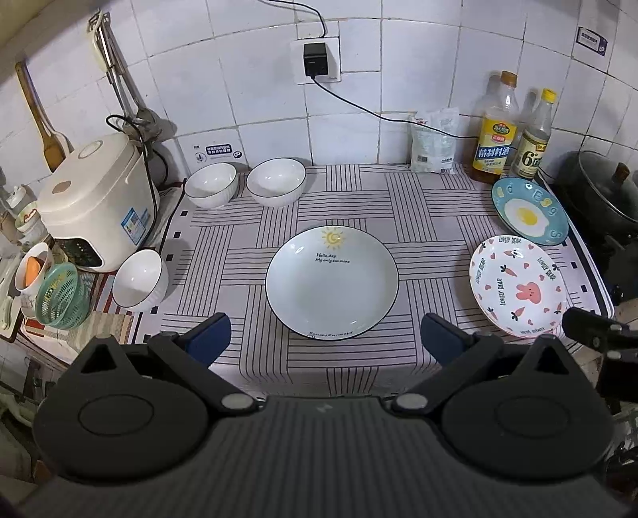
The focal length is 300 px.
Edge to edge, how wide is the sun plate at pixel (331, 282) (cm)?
19.0 cm.

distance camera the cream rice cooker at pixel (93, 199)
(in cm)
34.5 cm.

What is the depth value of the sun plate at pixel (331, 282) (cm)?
43.2 cm.

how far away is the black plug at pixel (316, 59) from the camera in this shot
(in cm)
39.3 cm.

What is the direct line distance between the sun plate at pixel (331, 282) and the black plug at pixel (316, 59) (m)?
0.341 m.

